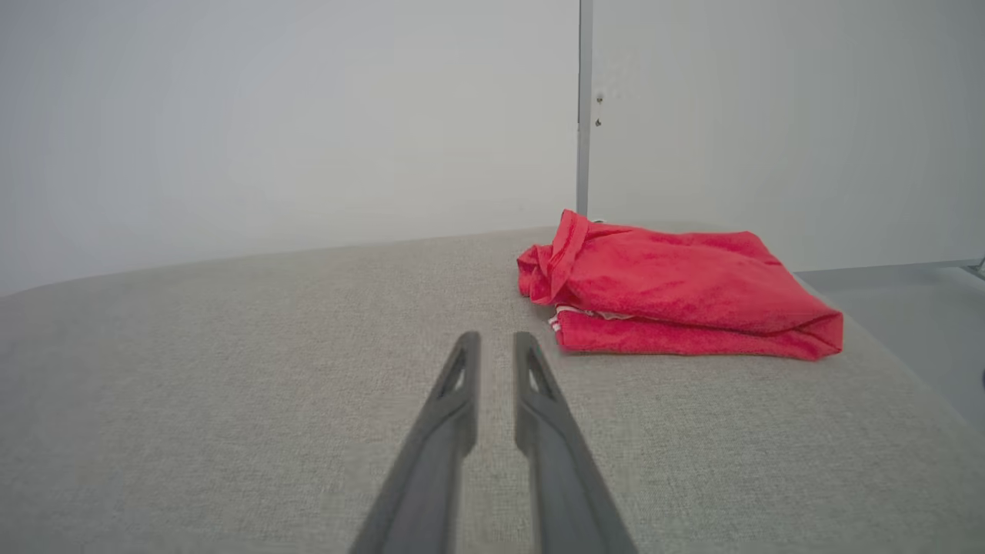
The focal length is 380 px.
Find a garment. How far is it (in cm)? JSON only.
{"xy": [655, 293], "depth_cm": 28.4}
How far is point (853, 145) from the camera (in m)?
0.706
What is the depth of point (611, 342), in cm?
27.1
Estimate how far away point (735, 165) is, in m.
0.726
